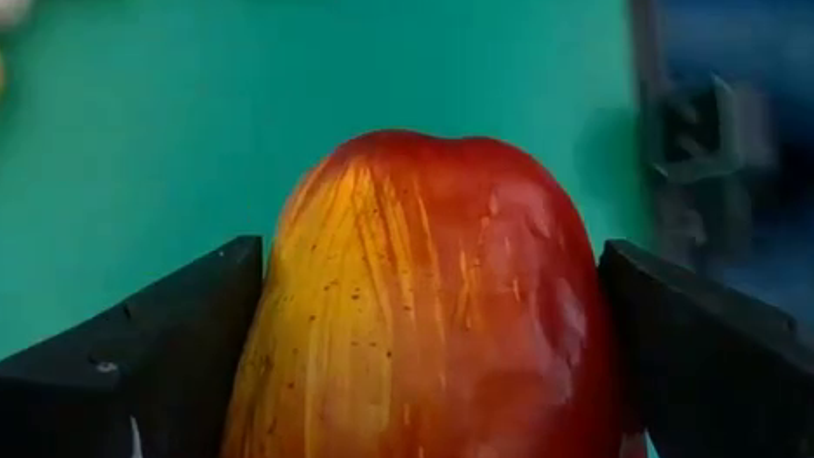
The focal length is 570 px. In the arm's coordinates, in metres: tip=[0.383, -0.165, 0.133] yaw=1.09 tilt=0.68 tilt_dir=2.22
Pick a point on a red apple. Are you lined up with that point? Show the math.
Red apple: at (435, 314)
Going straight down, the gripper lands at: (418, 263)
Gap right in the image ≈ -0.010 m (measured in the arm's xy plane; from this camera angle, the point appears right of the landing spot)
Gap up in the image ≈ -0.010 m
Image right, in the arm's axes = (cos(yaw), sin(yaw)) = (cos(1.09), sin(1.09)) = (0.462, 0.887)
Image up, in the arm's axes = (-sin(yaw), cos(yaw)) = (-0.887, 0.462)
Move = gap right × image right + gap up × image up = -0.010 × (0.462, 0.887) + (-0.010) × (-0.887, 0.462) = (0.004, -0.013) m
New position = tip + move = (0.383, -0.165) + (0.004, -0.013) = (0.387, -0.178) m
Length of the move = √(0.004² + (-0.013)²) = 0.014 m
Lined up (within 0.02 m)? 0.014 < 0.02, so yes
